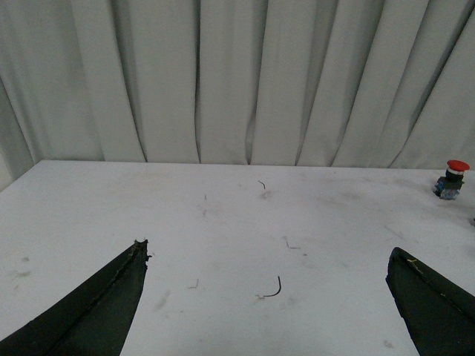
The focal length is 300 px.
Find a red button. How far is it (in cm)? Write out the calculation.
Location: (452, 180)
Edge pixels: (443, 198), (458, 160)
Size in pixels = √((458 - 443)² + (198 - 160)²) = 41 px
True size ≈ 8.2 cm
Distance from the camera = focal length × true size / size in pixels = 300 × 8.2 / 41 = 60.0 cm
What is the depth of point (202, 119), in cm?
61.8
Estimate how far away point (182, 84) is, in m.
0.57
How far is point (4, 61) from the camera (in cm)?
54.7
